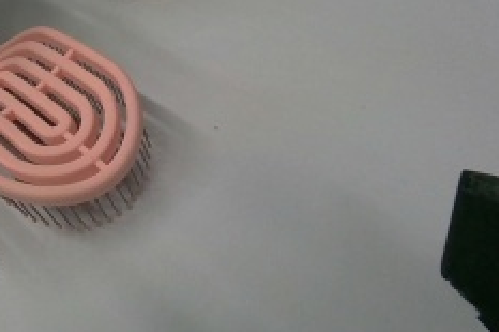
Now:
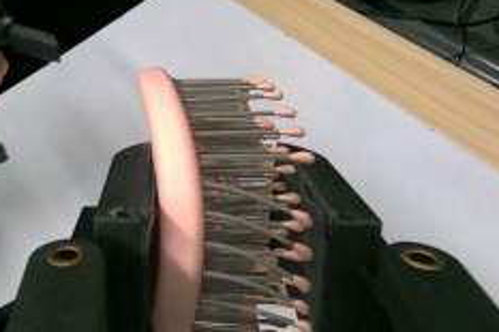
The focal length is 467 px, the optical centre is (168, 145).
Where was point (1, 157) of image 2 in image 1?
moved
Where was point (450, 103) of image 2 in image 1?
out of view
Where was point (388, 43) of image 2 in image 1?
out of view
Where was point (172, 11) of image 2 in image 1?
out of view
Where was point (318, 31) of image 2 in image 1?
out of view
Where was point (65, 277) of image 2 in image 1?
on the gripper
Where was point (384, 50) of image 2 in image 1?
out of view
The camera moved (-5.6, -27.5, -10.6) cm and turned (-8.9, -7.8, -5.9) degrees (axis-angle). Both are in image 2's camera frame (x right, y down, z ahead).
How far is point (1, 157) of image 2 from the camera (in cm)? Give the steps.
Same point in image 1: it moved, so can't triangulate
Depth by eye ≈ 32.0 cm
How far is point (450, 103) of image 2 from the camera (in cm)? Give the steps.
Same point in image 1: out of view, so can't triangulate
Depth by eye ≈ 48.3 cm
